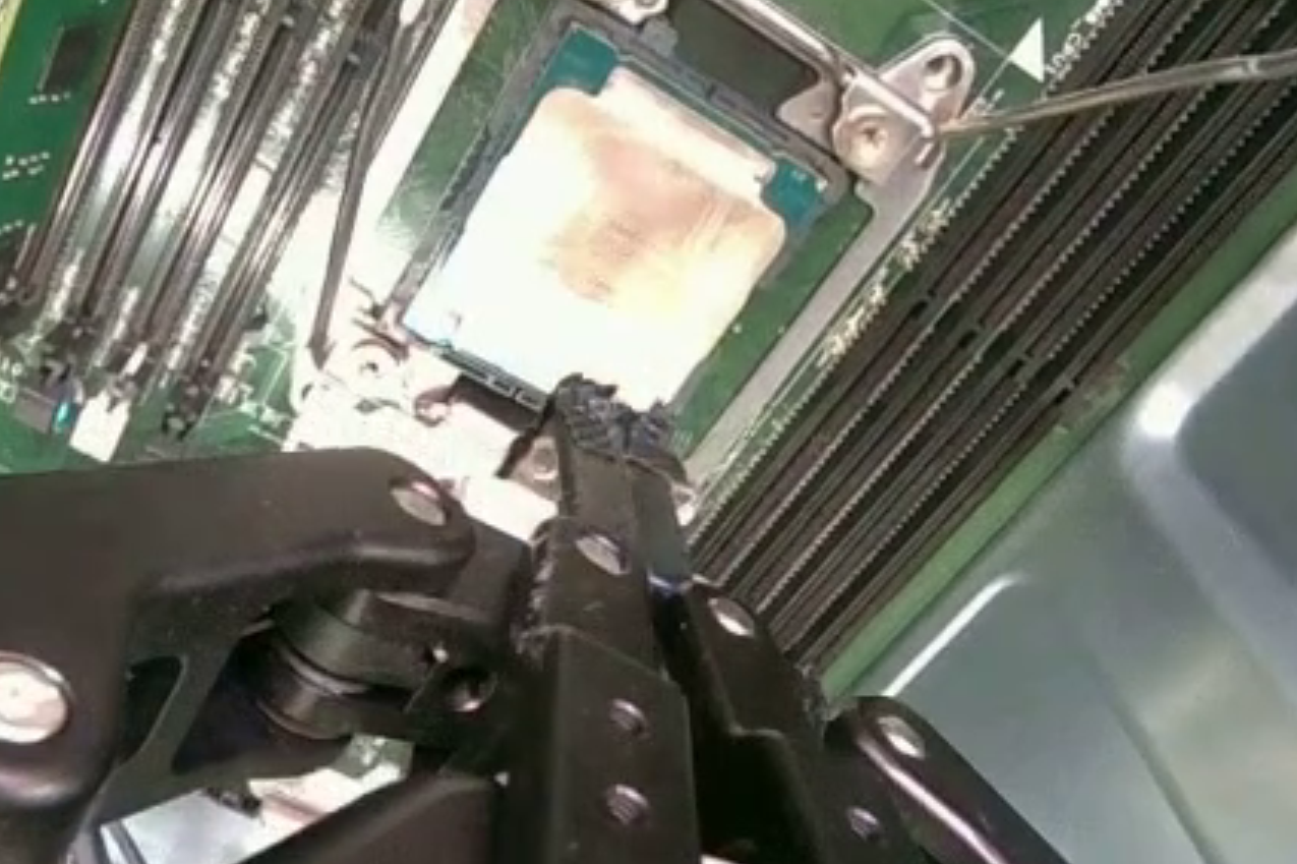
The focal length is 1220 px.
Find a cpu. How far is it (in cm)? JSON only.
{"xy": [602, 212], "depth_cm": 18.0}
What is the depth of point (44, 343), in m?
0.190
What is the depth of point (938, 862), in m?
0.108
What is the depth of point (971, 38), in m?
0.173
